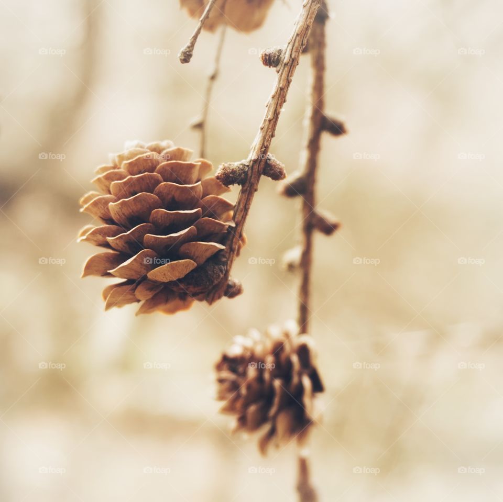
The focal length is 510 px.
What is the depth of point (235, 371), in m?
0.124
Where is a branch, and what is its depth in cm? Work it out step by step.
Pixel: (311, 158)
Opposite edges: (301, 331), (324, 3)
Span in pixels = √((324 − 301)² + (331 − 3)²) = 329 px
Physical span ≈ 7.1 cm
Distance from the camera = focal length × physical span / span in pixels = 510 × 7.1 / 329 = 11.0 cm
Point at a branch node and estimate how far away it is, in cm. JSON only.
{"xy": [232, 173], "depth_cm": 8.1}
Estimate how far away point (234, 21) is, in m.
0.118
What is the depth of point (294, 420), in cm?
11.6
